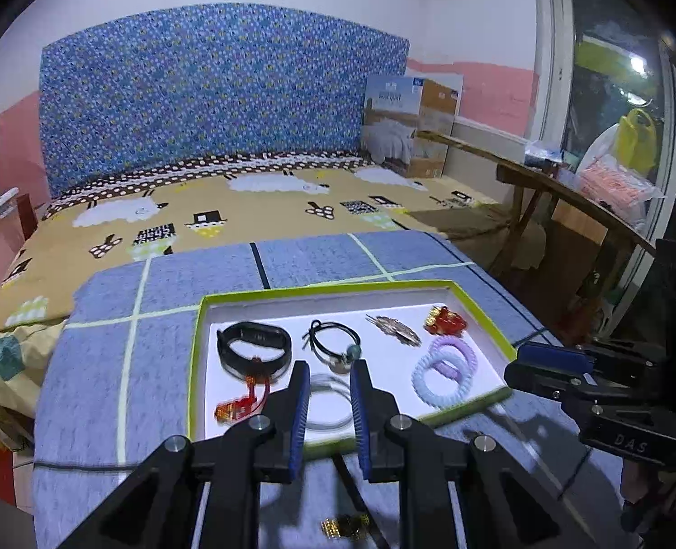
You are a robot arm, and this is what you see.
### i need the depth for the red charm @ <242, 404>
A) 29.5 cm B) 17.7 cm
B

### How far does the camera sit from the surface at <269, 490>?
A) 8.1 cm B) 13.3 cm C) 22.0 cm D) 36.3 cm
B

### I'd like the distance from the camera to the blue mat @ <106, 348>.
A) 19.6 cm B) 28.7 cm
A

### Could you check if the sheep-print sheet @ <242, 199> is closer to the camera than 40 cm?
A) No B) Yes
A

